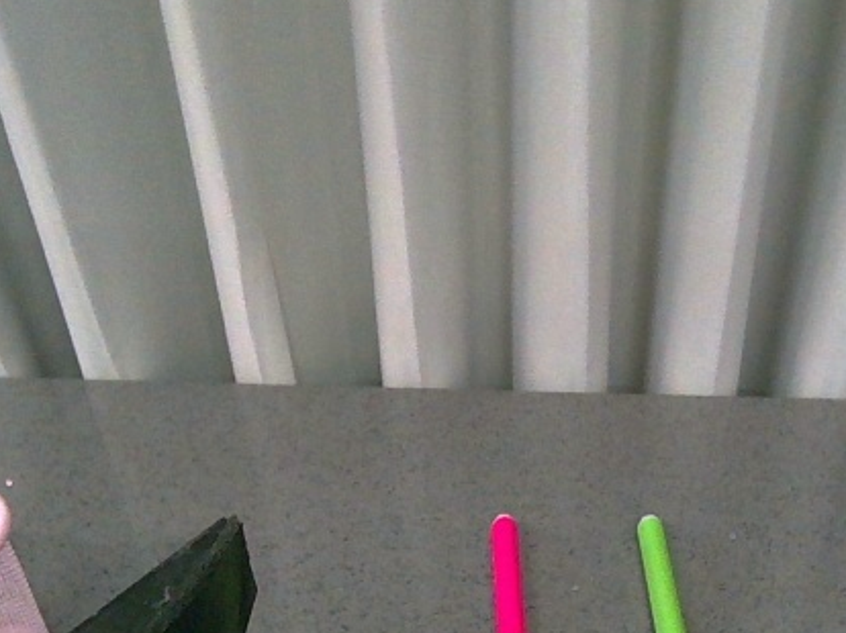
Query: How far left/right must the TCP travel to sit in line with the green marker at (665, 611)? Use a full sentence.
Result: The TCP must translate sideways to align with the green marker at (665, 611), by 7.7 cm right.
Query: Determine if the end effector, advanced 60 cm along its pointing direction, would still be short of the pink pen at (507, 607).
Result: No.
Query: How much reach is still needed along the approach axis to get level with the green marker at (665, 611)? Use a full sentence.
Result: The remaining forward travel before the fingers are even with the green marker at (665, 611) is 23.2 cm.
